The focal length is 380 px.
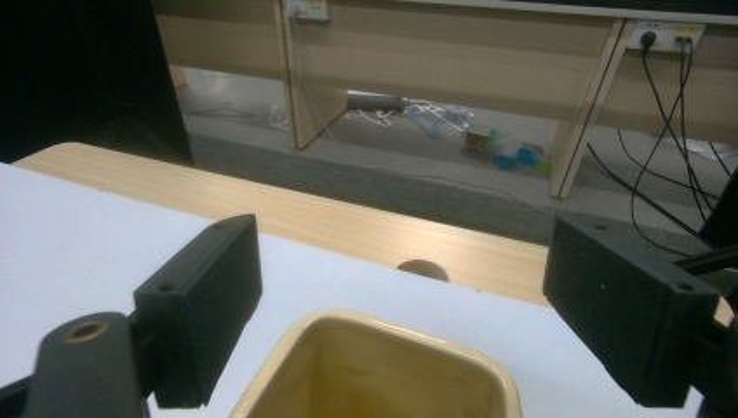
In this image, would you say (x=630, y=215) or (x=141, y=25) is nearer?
(x=141, y=25)

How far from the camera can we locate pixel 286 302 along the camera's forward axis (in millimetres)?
283

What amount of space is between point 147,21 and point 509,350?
50.31 inches

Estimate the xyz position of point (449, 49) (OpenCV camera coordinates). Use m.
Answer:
(0.281, -0.551, 1.305)

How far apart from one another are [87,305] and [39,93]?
3.508ft

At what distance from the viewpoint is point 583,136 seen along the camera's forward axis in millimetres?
1341

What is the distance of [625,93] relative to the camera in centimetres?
120.2

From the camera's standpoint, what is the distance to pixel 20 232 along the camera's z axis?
339mm

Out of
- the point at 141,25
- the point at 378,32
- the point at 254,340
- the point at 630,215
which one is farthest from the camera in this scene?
the point at 630,215

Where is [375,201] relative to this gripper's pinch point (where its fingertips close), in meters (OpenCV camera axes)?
(0.016, -0.036, 1.342)

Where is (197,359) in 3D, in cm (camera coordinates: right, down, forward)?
(-3.0, 2.6, 6.6)

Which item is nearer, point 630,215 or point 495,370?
point 495,370

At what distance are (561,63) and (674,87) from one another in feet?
1.07

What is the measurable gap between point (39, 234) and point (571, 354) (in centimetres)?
44.6

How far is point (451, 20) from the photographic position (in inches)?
48.99

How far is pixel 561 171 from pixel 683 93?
1.423 feet

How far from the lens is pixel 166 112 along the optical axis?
1241 millimetres

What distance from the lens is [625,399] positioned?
227mm

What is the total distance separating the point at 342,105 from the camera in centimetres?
193.7

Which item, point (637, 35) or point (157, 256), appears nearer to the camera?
point (157, 256)

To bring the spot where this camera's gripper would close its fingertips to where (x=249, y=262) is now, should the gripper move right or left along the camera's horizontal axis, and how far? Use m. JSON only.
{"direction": "left", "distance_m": 0.037}

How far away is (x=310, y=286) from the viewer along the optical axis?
0.29 metres

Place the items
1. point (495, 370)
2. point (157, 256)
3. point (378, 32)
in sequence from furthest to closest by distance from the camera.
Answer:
point (378, 32) > point (157, 256) > point (495, 370)

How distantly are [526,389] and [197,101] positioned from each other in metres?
2.32

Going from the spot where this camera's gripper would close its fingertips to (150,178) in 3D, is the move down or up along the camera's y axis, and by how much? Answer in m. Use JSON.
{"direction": "up", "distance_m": 0.042}

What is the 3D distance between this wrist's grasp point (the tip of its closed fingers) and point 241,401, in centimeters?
7.0

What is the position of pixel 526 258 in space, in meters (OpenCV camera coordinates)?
(0.144, 0.045, 0.345)
